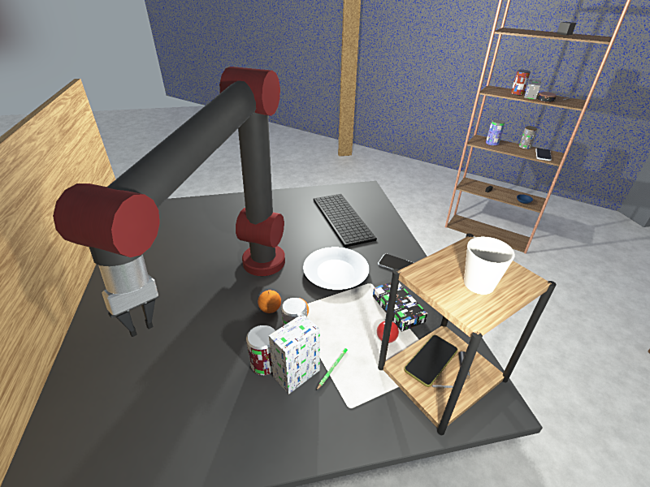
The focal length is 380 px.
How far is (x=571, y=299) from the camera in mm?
2117

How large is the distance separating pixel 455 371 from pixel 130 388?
0.801 meters

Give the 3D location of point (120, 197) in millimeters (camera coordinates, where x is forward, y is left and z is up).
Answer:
(621, 333, 75)

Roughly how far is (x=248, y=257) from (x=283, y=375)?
1.627 ft

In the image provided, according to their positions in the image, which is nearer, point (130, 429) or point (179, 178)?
point (179, 178)

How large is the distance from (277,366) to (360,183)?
1.098 m

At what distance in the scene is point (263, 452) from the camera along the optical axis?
2.659 ft

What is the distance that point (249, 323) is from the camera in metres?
1.097

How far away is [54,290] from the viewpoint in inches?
40.27

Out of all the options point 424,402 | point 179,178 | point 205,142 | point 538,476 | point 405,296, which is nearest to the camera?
point 179,178

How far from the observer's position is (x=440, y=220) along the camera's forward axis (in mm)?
2754

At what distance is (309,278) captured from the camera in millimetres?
1219

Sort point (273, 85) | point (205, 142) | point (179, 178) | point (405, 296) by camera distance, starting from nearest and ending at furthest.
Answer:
point (179, 178) → point (205, 142) → point (273, 85) → point (405, 296)

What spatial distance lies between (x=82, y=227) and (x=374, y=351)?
0.732 meters

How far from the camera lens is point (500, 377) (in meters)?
0.942

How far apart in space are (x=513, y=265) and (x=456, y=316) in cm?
21.8

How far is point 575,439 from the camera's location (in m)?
1.495

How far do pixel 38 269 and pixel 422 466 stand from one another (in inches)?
54.97

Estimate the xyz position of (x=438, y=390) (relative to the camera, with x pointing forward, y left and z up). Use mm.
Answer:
(913, -271, -351)

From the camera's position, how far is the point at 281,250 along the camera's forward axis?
4.326 feet

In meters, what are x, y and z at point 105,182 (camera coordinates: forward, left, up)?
(1.464, 0.843, 0.235)

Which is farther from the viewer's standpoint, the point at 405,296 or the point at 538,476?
the point at 538,476
